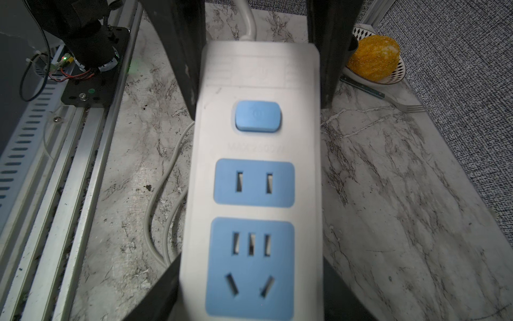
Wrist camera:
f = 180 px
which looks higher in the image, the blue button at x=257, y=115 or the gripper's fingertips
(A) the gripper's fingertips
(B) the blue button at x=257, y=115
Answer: B
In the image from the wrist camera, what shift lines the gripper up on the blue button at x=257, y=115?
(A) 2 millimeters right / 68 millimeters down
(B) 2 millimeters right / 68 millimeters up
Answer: B
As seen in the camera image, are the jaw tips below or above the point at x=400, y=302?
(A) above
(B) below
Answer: A
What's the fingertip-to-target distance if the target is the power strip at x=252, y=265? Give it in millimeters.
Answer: 30 millimeters
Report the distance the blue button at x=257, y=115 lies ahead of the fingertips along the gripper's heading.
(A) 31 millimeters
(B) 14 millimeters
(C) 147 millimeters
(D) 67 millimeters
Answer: B
